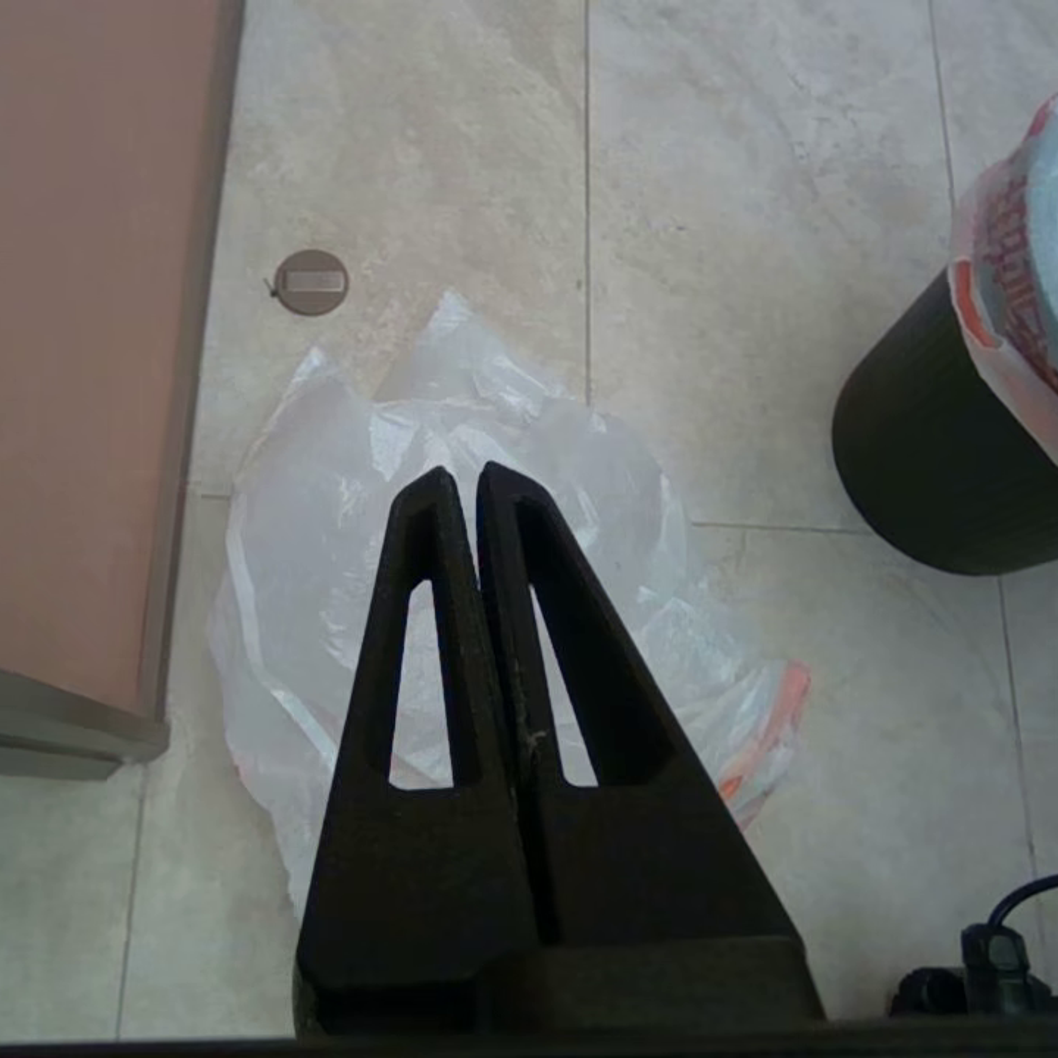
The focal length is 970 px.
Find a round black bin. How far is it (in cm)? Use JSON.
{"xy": [954, 482], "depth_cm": 64.0}
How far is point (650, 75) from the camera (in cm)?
88.3
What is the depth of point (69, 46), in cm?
43.5
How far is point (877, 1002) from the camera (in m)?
0.648
